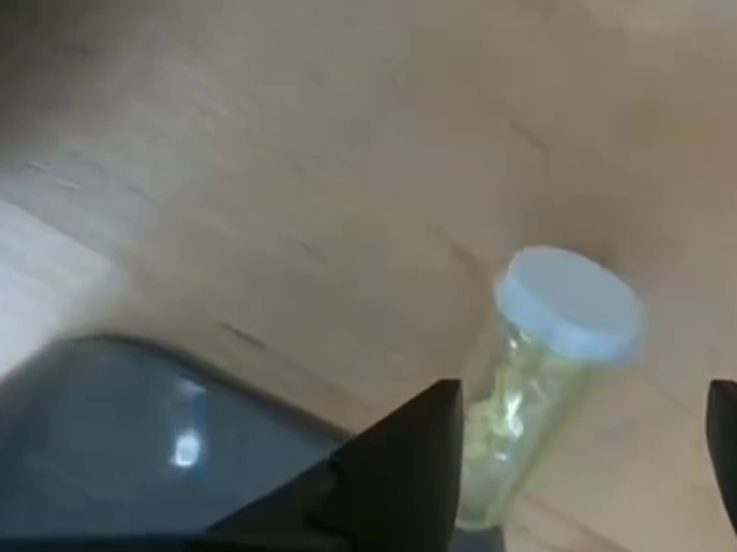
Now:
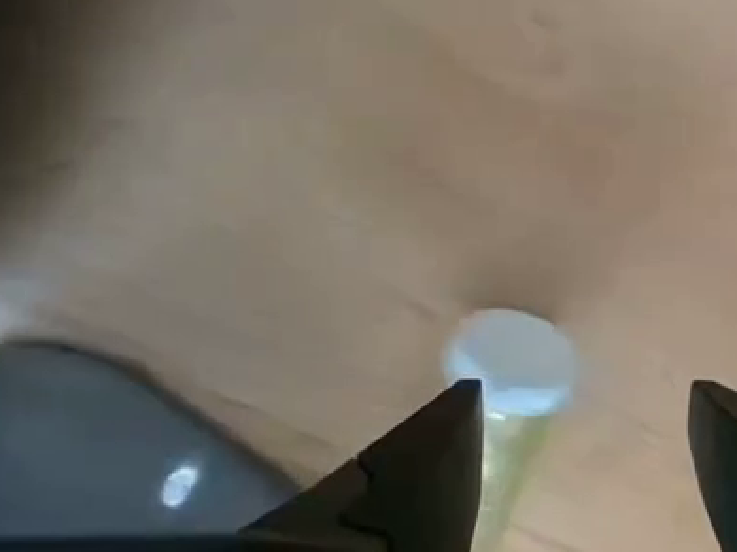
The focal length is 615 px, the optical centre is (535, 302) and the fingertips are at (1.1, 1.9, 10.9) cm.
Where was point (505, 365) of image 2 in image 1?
[564, 304]
